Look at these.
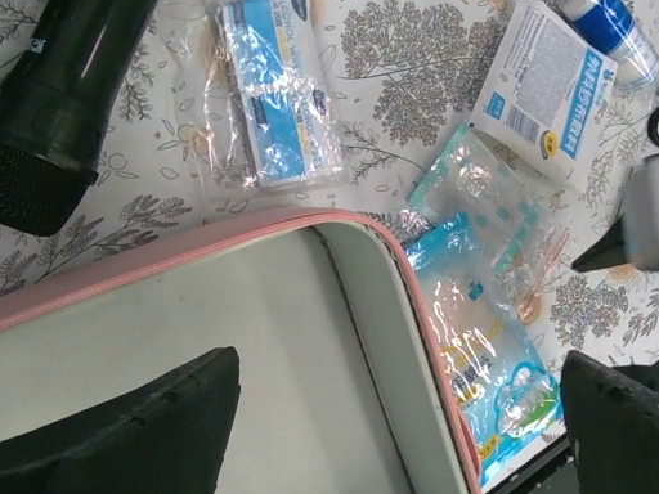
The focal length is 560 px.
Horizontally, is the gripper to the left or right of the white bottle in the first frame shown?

left

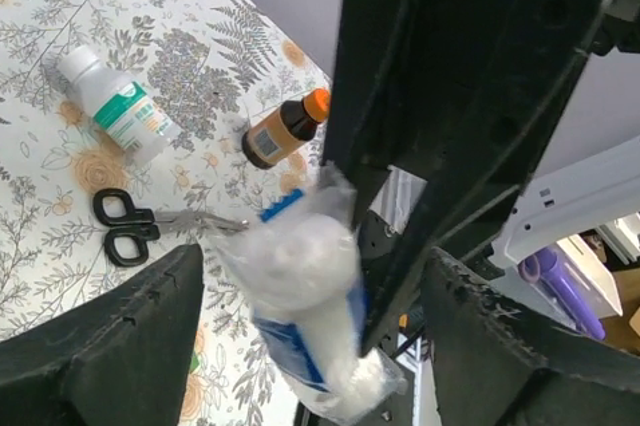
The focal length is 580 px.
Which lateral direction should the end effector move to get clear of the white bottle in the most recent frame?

right

